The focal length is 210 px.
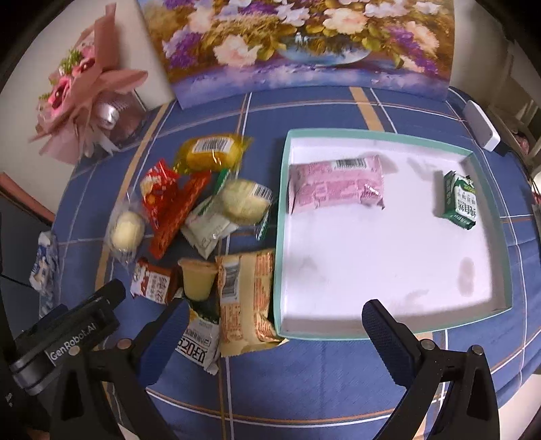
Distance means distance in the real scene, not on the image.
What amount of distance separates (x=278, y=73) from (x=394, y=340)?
16.55 inches

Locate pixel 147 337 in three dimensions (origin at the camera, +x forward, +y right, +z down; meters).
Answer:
(0.064, -0.050, 0.039)

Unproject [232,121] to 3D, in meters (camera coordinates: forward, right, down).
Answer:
(0.309, -0.070, -0.197)

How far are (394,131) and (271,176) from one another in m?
0.206

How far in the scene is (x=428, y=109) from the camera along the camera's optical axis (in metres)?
0.260

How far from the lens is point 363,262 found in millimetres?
195

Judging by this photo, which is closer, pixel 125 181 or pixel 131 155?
pixel 125 181

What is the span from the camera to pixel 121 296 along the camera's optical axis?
129 mm

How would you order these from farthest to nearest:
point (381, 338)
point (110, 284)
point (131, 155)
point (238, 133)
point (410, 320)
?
point (131, 155)
point (238, 133)
point (410, 320)
point (110, 284)
point (381, 338)

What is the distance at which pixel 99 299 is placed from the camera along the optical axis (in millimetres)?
97

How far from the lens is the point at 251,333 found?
0.158 meters

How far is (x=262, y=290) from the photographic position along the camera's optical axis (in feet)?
0.561

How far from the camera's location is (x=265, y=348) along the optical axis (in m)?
0.162

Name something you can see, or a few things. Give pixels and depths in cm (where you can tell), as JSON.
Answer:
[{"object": "pink packet", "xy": [335, 186], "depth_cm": 19.1}, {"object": "green packet", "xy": [462, 199]}, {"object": "teal-rimmed tray", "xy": [280, 217], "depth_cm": 20.0}]

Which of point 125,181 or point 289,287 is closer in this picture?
point 289,287

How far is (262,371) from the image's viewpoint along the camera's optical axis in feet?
0.577

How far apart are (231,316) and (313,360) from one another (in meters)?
0.089

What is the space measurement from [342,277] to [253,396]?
153 millimetres
